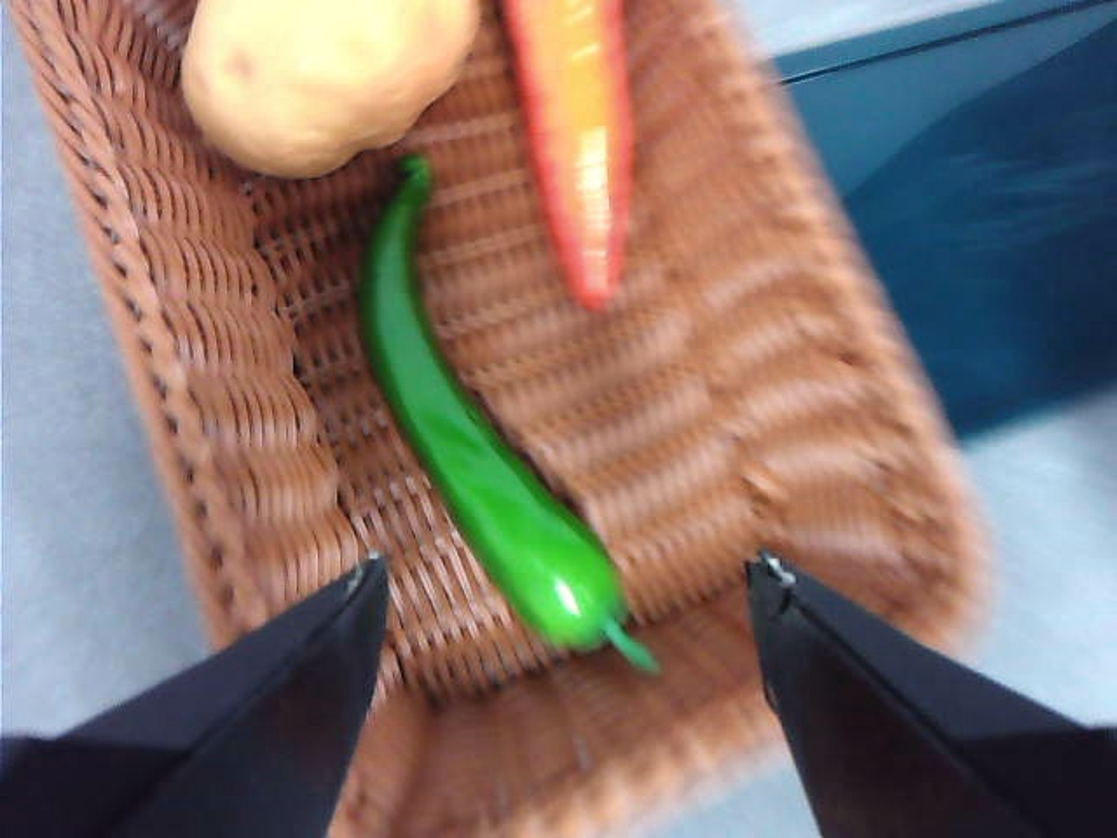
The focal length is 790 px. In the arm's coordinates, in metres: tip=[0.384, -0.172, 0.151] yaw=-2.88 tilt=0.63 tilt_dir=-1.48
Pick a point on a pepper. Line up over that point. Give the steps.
Pepper: at (548, 563)
Spot straight below the gripper: (532, 603)
Error right in the picture ≈ 0.005 m
Error up in the picture ≈ 0.011 m
Picture right, in the arm's axes = (cos(yaw), sin(yaw)) = (cos(-2.88), sin(-2.88)) = (-0.966, -0.259)
Picture up, in the arm's axes = (-sin(yaw), cos(yaw)) = (0.259, -0.966)
Move = error right × picture right + error up × picture up = 0.005 × (-0.966, -0.259) + 0.011 × (0.259, -0.966) = (-0.002, -0.012) m
New position = tip + move = (0.384, -0.172) + (-0.002, -0.012) = (0.382, -0.184) m
Length of the move = √((-0.002)² + (-0.012)²) = 0.012 m
Lined up before moving (within 0.02 m)? 0.012 < 0.02, so yes
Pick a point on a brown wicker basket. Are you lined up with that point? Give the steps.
Brown wicker basket: at (742, 405)
Spot straight below the gripper: (532, 603)
Error right in the picture ≈ 0.073 m
Error up in the picture ≈ 0.066 m
Picture right, in the arm's axes = (cos(yaw), sin(yaw)) = (cos(-2.88), sin(-2.88)) = (-0.966, -0.259)
Picture up, in the arm's axes = (-sin(yaw), cos(yaw)) = (0.259, -0.966)
Move = error right × picture right + error up × picture up = 0.073 × (-0.966, -0.259) + 0.066 × (0.259, -0.966) = (-0.053, -0.083) m
New position = tip + move = (0.384, -0.172) + (-0.053, -0.083) = (0.331, -0.255) m
Length of the move = √((-0.053)² + (-0.083)²) = 0.098 m
Lined up (within 0.02 m)? 0.098 ≥ 0.02, so no
